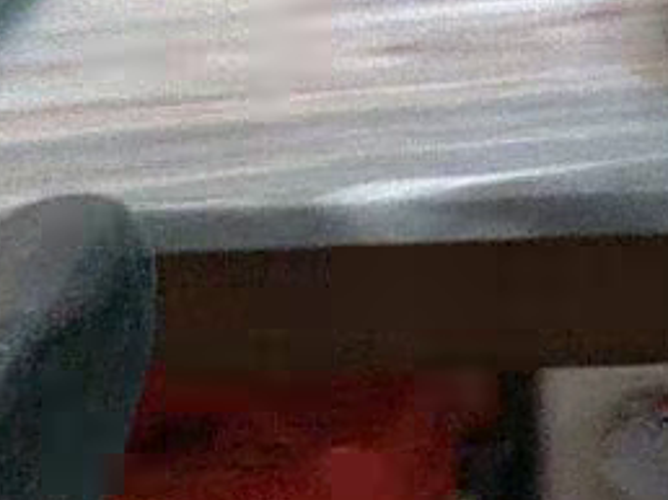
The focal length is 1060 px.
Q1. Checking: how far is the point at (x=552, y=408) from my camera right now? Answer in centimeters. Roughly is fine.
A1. 95 centimeters

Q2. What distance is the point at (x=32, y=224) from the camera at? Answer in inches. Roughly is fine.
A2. 4 inches

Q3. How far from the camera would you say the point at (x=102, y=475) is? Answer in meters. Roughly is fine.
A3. 0.09 meters

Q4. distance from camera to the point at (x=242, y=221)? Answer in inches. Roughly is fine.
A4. 13 inches

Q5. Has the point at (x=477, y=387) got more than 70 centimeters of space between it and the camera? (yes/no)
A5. Yes

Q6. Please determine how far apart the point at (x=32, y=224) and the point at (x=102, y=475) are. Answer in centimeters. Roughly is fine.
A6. 2 centimeters

